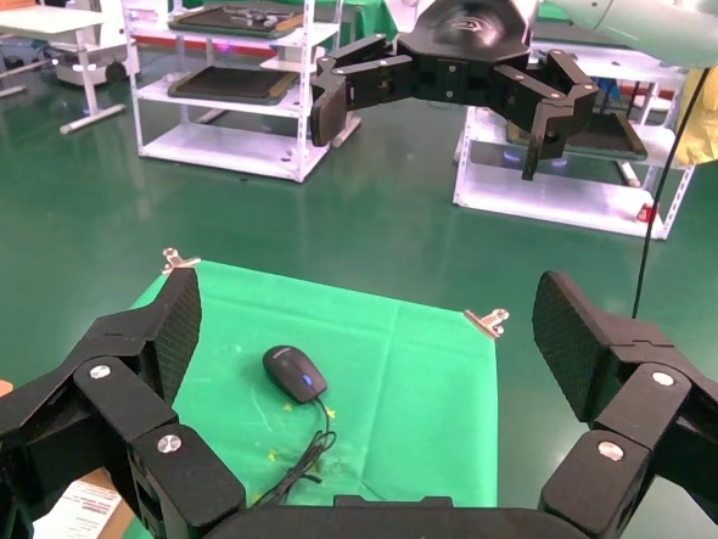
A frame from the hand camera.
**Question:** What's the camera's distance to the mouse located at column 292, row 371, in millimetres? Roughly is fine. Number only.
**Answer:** 707

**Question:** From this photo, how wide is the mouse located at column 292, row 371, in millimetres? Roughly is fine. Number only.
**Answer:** 55

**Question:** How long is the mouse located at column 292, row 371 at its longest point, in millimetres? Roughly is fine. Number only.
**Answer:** 92

